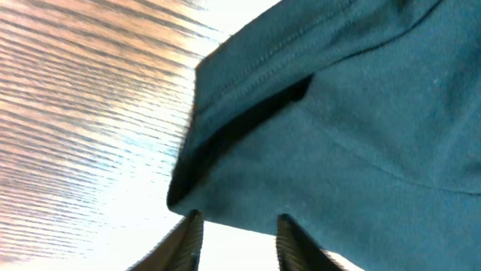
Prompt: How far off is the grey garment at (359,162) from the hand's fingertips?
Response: Approx. 9.3 cm

